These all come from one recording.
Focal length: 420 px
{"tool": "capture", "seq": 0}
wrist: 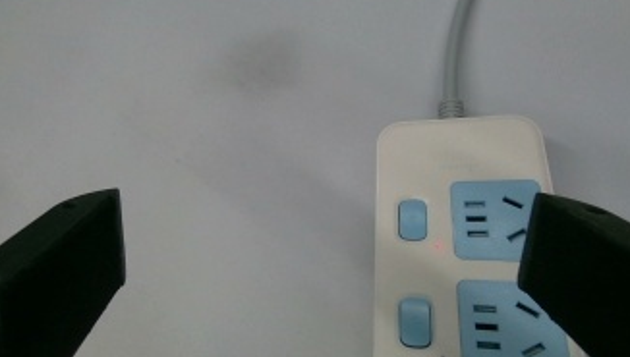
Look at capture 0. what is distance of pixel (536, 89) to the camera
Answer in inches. 9.0 inches
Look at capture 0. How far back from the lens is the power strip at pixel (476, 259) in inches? 6.7 inches
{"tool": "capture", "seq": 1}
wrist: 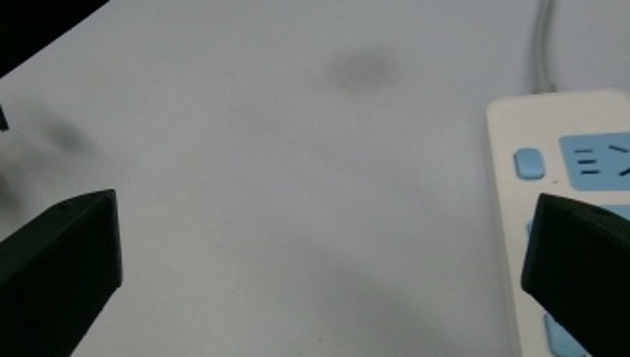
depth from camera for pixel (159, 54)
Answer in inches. 16.9 inches
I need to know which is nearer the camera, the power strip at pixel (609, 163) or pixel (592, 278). pixel (592, 278)
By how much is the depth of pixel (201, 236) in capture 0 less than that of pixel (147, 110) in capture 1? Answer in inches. 5.6 inches
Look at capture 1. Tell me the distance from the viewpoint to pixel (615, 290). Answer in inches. 3.0 inches
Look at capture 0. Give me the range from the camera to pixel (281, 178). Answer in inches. 9.4 inches
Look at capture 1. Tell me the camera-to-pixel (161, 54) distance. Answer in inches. 16.8 inches
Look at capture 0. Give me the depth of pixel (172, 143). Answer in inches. 10.5 inches
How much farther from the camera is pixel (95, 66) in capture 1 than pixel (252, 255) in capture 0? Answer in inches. 9.0 inches
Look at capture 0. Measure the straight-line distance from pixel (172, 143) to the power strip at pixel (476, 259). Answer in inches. 7.5 inches
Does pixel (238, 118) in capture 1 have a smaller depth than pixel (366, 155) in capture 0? nope
